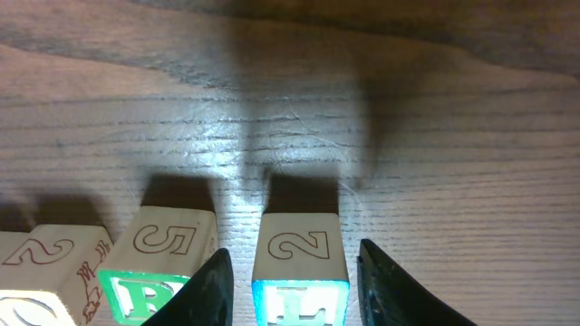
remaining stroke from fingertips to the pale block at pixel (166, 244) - 0.6 centimetres
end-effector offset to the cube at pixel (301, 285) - 0.5 centimetres to the right, 0.1 centimetres down and 0.6 centimetres back
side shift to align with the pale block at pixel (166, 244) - 4.0 centimetres to the left
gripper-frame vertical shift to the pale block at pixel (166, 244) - 0.5 centimetres up
